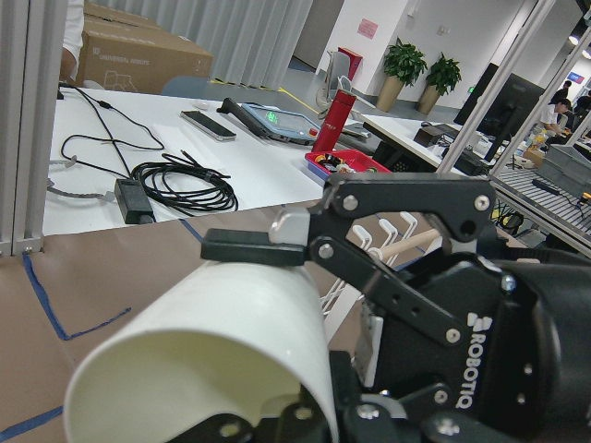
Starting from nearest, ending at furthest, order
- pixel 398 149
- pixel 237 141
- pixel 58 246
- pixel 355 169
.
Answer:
1. pixel 58 246
2. pixel 237 141
3. pixel 355 169
4. pixel 398 149

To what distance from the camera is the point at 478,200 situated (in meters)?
0.159

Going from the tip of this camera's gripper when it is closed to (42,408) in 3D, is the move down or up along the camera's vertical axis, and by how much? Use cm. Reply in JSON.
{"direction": "down", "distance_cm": 10.6}

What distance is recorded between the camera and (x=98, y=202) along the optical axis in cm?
77.2

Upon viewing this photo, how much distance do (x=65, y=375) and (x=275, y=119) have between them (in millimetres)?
1163

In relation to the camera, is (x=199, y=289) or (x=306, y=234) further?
(x=306, y=234)

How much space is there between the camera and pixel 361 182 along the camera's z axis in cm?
15.0

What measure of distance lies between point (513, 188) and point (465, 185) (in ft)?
5.663

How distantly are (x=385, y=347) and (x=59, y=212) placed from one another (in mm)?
699

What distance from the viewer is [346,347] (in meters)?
0.592

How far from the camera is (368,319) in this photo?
164 millimetres

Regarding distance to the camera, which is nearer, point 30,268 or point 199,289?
point 199,289

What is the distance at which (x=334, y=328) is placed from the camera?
518mm

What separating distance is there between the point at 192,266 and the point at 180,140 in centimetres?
59.5

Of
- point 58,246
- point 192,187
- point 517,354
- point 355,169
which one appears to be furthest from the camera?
point 355,169

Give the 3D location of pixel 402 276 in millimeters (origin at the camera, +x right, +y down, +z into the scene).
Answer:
(42, 21, 171)

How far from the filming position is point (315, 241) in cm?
15.3

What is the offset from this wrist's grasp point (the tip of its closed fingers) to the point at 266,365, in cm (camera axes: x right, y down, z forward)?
(-2.5, -0.3, 0.5)

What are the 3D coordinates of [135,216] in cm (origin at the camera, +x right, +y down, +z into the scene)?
(-28.4, -1.2, 75.0)

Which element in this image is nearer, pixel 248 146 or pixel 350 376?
pixel 350 376

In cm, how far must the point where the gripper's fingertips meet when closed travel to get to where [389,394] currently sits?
2.5

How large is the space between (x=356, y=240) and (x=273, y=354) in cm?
43.6

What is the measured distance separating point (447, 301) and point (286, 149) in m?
1.208

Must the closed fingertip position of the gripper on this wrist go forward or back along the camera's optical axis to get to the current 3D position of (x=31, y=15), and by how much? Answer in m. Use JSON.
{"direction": "forward", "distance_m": 0.206}

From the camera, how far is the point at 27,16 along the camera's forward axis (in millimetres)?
365

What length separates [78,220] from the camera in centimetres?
71.6

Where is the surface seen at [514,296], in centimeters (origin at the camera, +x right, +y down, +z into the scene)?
(8.3, 2.8, 16.4)
